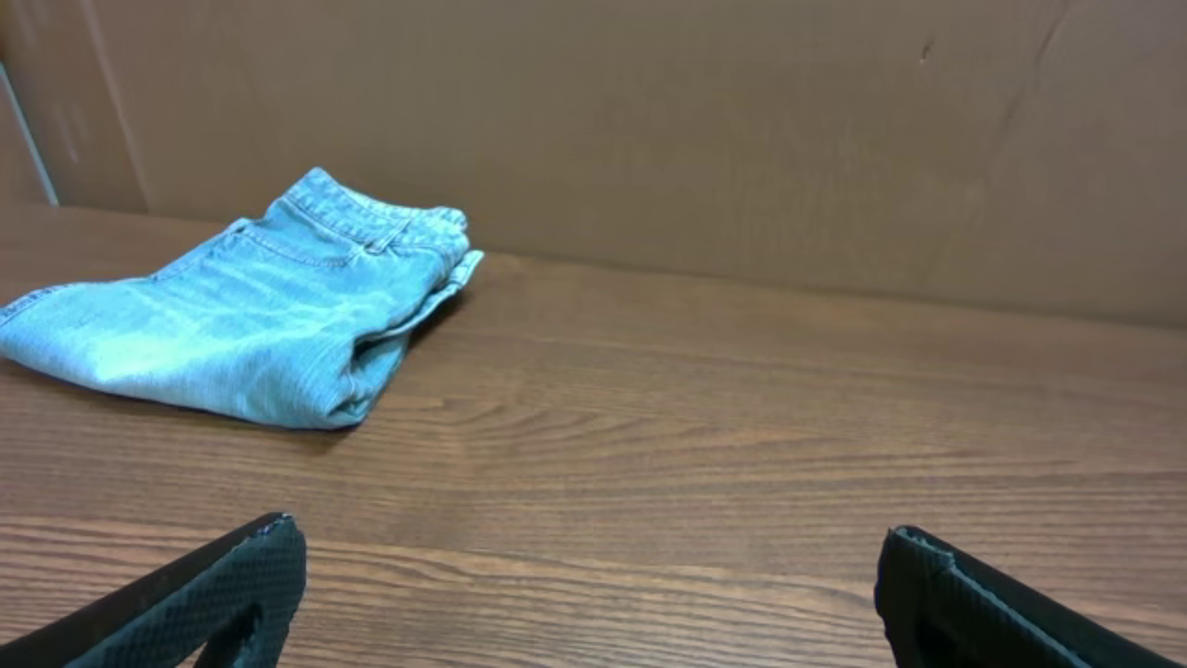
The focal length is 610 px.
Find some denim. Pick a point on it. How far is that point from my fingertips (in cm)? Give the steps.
Where the fingertips would meet: at (589, 549), depth: about 9.5 cm
Denim: at (256, 334), depth: about 37.5 cm
Forward = object depth - fingertip depth = 37.5 - 9.5 = 28.0 cm
Right of the fingertips: about -21.1 cm
Down from the fingertips: about -3.4 cm
Straight-line distance = sqrt(forward^2 + right^2 + down^2) = sqrt(28.0^2 + (-21.1)^2 + (-3.4)^2) = 35.2 cm
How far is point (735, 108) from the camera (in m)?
0.537
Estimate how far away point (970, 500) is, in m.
0.375
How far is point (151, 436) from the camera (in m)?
0.339
